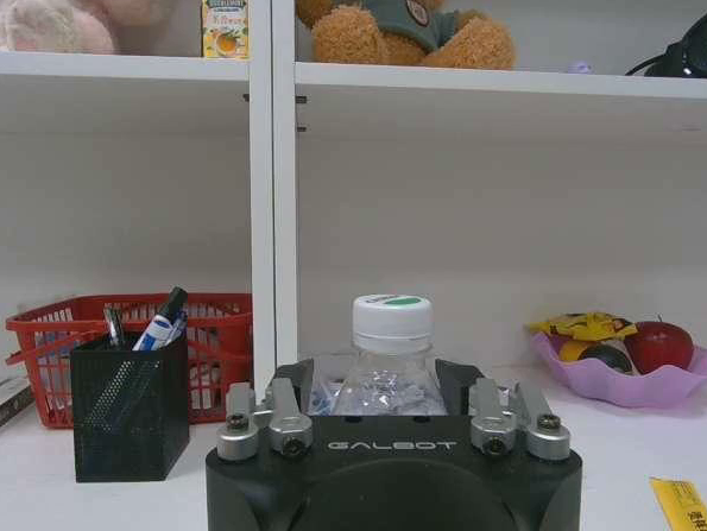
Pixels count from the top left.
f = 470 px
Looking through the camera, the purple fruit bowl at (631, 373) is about 0.543 metres away.
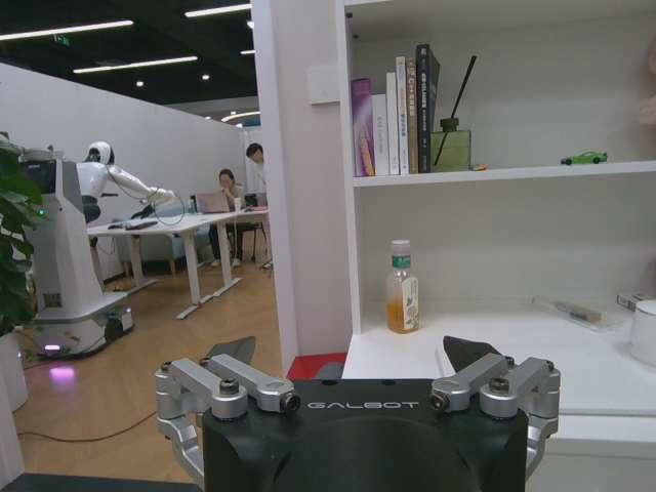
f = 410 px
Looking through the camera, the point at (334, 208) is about 1.106 metres away.
